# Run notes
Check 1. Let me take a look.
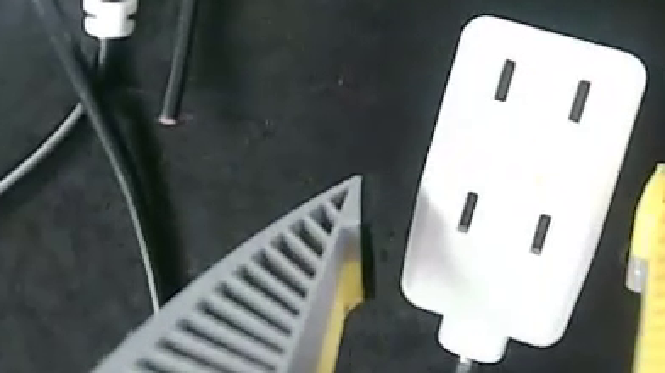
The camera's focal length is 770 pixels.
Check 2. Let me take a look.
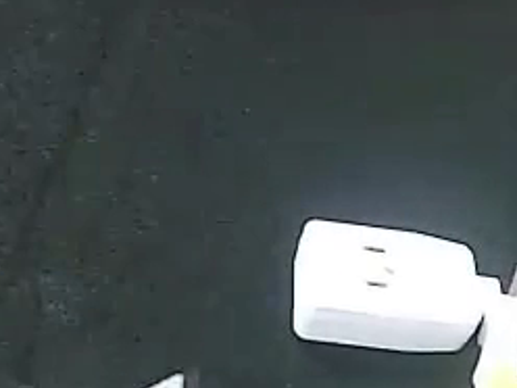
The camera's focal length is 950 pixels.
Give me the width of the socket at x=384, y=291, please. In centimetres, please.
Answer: About 3.3 centimetres
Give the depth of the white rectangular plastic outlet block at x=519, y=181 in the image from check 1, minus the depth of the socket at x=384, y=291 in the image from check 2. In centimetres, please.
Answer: -13.2 centimetres
